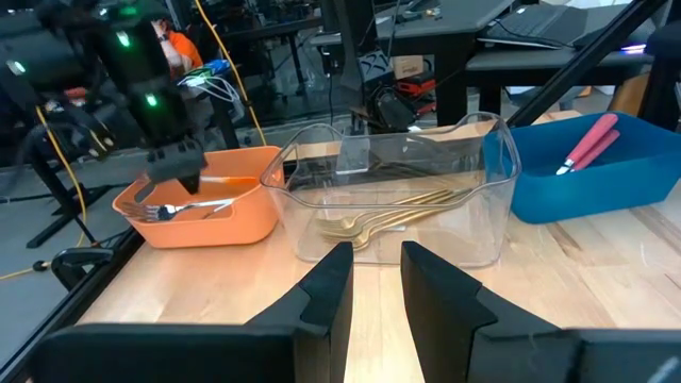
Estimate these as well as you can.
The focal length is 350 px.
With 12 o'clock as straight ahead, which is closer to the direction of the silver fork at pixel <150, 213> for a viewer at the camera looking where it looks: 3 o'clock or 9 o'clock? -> 9 o'clock
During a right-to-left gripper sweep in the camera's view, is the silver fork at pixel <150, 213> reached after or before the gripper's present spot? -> after
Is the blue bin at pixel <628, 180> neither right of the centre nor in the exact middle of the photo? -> no
